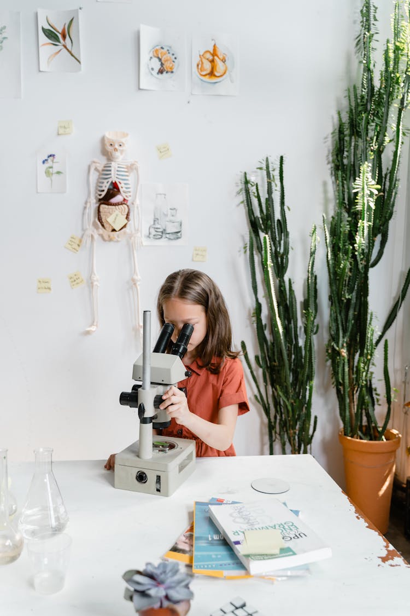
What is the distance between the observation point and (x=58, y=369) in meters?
2.76

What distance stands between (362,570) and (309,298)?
1.74 metres

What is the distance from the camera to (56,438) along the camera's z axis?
2781mm

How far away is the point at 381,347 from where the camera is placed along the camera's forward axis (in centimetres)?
288

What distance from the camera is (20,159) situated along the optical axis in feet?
8.77

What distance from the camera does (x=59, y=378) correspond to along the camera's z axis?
276 cm

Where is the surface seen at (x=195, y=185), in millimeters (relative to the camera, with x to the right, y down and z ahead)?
(-47, -638, 2744)

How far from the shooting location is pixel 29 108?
2.65 meters

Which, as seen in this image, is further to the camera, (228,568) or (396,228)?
(396,228)

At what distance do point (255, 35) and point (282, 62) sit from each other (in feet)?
0.63

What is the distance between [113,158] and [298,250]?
107 cm

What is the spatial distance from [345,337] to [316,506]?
4.53ft

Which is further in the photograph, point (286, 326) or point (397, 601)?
point (286, 326)

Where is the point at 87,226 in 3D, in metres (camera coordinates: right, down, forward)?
(-0.61, -0.42, 2.71)

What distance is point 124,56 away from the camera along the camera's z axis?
2.64 metres

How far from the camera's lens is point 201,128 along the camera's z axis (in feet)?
8.94

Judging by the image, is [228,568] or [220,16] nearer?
[228,568]

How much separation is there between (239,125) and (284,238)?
25.3 inches

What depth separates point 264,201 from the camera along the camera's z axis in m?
2.79

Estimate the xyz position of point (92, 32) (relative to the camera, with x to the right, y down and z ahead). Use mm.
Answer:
(-563, -1378, 2627)

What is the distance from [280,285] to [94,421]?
1.22m
